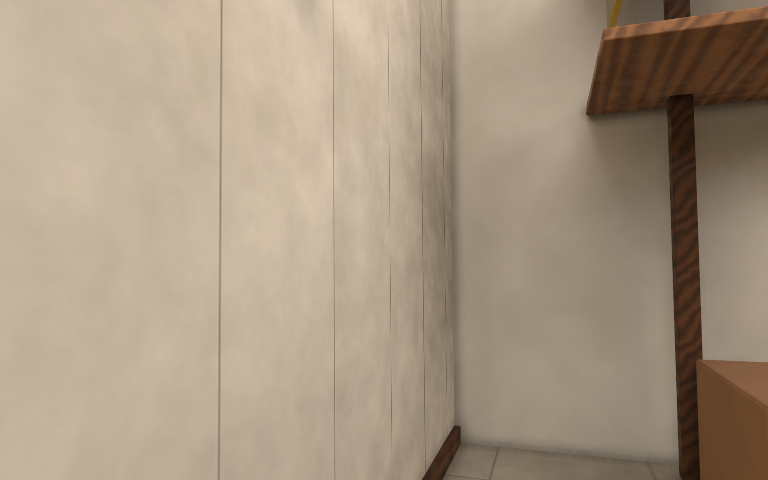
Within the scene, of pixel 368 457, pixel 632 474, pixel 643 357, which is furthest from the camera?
pixel 643 357

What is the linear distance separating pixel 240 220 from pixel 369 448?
58.0 centimetres

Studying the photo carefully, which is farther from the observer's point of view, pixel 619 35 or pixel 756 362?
pixel 756 362

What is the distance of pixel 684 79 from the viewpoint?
1.356 meters

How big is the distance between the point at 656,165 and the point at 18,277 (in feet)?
5.593

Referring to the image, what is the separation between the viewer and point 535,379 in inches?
67.02

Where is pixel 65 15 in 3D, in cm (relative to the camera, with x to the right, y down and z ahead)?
(-23.2, -16.4, 37.4)

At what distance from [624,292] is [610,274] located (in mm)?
69

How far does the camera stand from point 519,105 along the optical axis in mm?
1754

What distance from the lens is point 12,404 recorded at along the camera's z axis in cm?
33.2

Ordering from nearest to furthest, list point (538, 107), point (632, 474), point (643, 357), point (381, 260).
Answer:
point (381, 260) → point (632, 474) → point (643, 357) → point (538, 107)

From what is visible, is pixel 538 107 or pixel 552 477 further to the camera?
pixel 538 107

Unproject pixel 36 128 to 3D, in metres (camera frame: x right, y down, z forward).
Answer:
(-0.238, -0.076, 0.351)

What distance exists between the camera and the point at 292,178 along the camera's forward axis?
0.699 metres

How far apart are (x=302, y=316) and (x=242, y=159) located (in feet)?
0.798

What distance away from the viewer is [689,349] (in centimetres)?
144.9

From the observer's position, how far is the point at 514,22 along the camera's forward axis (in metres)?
1.770

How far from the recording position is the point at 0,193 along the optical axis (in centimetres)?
32.7

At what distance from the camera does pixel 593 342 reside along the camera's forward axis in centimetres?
165.2

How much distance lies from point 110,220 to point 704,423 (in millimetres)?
1501

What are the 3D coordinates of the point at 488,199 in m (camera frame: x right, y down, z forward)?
(0.361, -0.140, 1.774)

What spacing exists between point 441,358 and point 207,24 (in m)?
1.272

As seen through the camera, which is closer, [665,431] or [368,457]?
[368,457]
